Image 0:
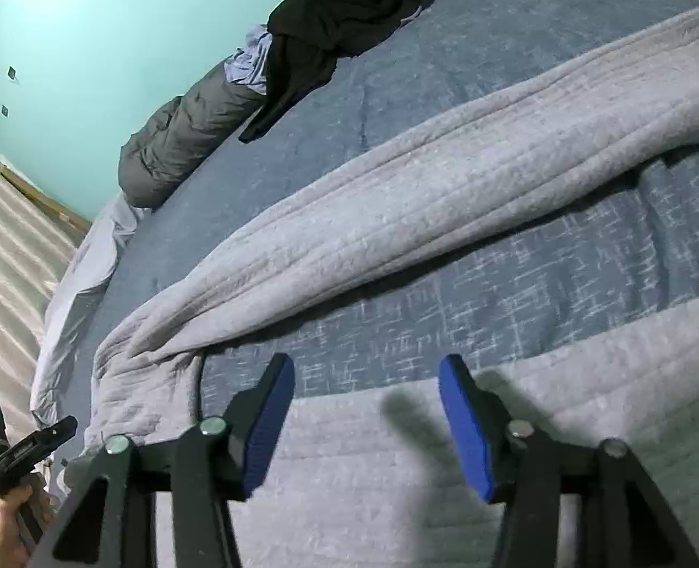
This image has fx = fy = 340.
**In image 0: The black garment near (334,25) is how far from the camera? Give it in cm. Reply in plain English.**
Around 58.4 cm.

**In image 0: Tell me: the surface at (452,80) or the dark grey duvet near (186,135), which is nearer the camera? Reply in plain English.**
Going with the surface at (452,80).

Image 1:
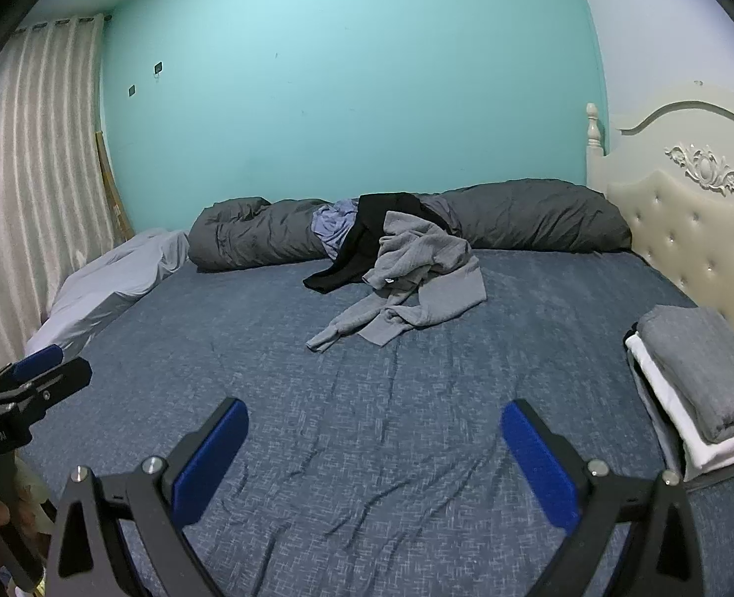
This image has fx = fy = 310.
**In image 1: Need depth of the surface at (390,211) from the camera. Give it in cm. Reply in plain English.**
I'd say 94.3 cm.

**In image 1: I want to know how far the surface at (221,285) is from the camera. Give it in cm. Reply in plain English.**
Maybe 103.4 cm.

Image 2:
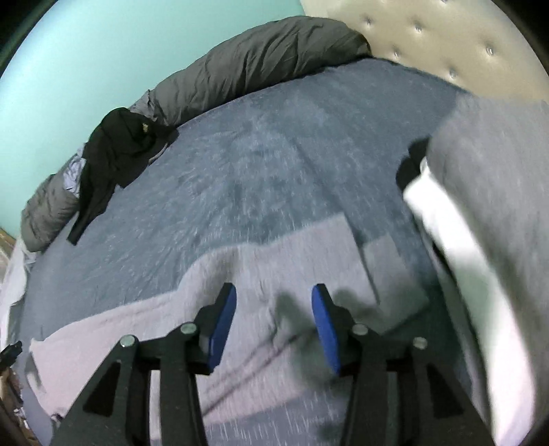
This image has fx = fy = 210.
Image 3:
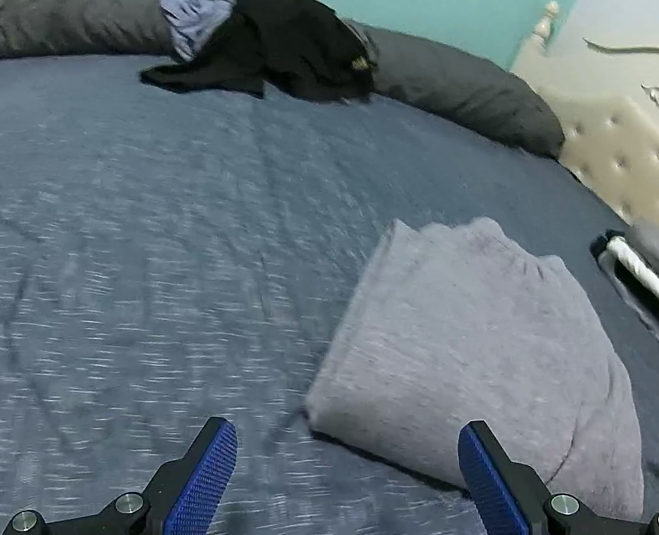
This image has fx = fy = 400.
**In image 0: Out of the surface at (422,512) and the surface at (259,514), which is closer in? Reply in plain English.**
The surface at (422,512) is nearer the lens.

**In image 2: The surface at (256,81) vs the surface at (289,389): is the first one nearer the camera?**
No

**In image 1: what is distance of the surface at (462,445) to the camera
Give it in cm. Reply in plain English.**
It's roughly 40.8 cm from the lens.

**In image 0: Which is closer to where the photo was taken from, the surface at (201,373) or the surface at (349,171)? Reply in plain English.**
It's the surface at (349,171).

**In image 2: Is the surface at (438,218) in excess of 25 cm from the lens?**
No

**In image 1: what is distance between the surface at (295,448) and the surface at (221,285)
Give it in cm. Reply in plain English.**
Looks like 78.2 cm.

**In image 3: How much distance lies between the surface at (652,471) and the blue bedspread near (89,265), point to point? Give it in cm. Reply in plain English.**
roughly 52.9 cm

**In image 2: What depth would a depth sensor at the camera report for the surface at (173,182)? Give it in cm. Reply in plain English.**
Its depth is about 39.3 cm.

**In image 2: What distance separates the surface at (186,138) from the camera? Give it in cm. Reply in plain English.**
It's about 50.2 cm away.

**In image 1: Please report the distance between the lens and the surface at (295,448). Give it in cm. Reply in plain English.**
Roughly 44.3 cm from the viewpoint.

